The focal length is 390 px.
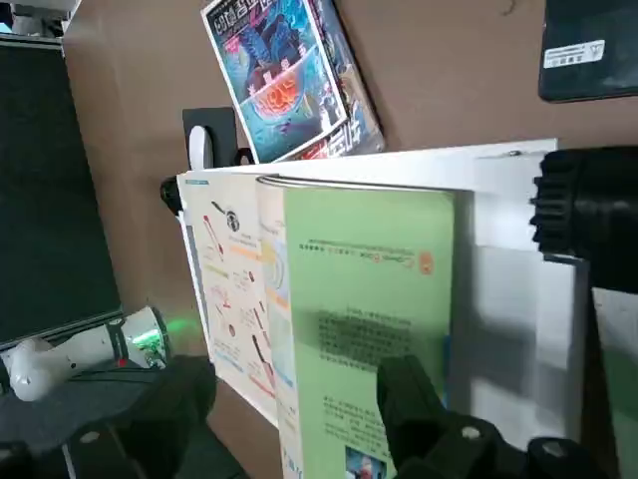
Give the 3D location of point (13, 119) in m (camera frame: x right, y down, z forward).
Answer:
(-1.204, -0.485, 1.492)

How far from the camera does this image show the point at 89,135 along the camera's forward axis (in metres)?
1.49

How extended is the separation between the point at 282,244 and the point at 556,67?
196mm

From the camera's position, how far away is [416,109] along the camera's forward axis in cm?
32.3

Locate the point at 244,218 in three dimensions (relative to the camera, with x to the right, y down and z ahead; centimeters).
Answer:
(-6.6, -2.2, 32.8)

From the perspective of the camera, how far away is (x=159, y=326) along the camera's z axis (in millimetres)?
1227

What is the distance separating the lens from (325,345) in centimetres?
21.3

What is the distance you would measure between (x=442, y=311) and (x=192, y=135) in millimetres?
596

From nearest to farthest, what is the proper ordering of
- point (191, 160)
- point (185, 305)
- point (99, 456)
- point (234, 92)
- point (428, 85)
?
point (99, 456)
point (428, 85)
point (234, 92)
point (191, 160)
point (185, 305)

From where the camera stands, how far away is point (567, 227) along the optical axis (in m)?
0.13

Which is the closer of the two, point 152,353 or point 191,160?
point 191,160

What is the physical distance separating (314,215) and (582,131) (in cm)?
17.6

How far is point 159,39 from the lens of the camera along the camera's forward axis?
0.73 metres

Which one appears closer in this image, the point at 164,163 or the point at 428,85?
the point at 428,85

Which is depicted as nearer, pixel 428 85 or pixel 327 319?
pixel 327 319

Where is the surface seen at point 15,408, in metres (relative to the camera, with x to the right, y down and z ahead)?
(-0.951, 0.512, 1.188)

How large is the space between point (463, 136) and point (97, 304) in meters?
1.90

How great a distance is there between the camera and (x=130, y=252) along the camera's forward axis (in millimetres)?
1386

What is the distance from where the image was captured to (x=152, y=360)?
1231mm

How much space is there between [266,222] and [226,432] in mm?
889

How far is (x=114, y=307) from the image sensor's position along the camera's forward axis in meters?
1.81

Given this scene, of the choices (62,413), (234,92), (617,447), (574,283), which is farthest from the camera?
(62,413)

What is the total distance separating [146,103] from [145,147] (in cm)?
11.7
